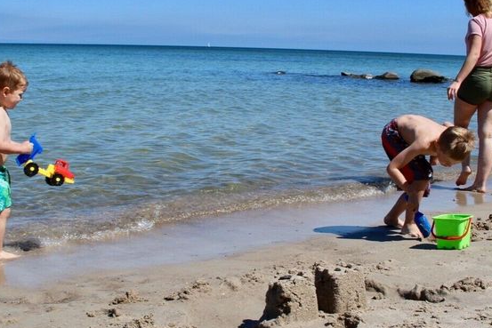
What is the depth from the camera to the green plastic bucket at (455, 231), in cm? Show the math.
Opposite edges: (431, 231), (472, 231)
Physical span across the view ≈ 28.6 cm
Apparent span = 472 − 431 = 41 px
Focal length ≈ 690 px
Depth = focal length × physical span / apparent span = 690 × 28.6 / 41 = 481.3 cm
